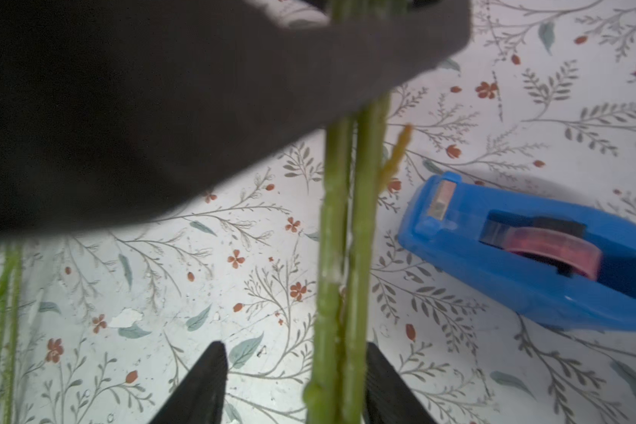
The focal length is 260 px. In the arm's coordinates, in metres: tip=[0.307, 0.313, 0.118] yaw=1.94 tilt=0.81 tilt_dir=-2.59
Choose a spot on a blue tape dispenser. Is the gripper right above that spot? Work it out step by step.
Blue tape dispenser: at (558, 259)
Going straight down, the gripper lands at: (320, 333)
Gap right in the picture ≈ 0.126 m
Gap up in the picture ≈ 0.039 m
Picture right, in the arm's axes = (cos(yaw), sin(yaw)) = (cos(1.94), sin(1.94)) = (-0.361, 0.933)
Picture up, in the arm's axes = (-sin(yaw), cos(yaw)) = (-0.933, -0.361)
Move = gap right · picture right + gap up · picture up = 0.126 · (-0.361, 0.933) + 0.039 · (-0.933, -0.361) = (-0.082, 0.103) m
Goal = tip + move = (0.307, 0.313) + (-0.082, 0.103) = (0.225, 0.416) m
Distance to move = √((-0.082)² + 0.103²) = 0.132 m
Lined up (within 0.02 m)? 0.132 ≥ 0.02, so no
